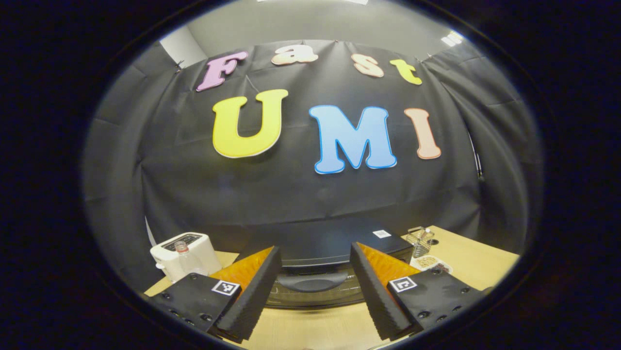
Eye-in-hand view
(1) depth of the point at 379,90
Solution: Approx. 0.641m.
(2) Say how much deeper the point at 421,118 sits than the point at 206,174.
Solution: Approx. 0.094m.
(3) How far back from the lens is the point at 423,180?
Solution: Approx. 0.619m.
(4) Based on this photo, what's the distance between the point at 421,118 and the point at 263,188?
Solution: Approx. 0.905m.
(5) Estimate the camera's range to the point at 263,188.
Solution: Approx. 0.578m.
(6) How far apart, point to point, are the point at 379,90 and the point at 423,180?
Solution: Approx. 0.572m.
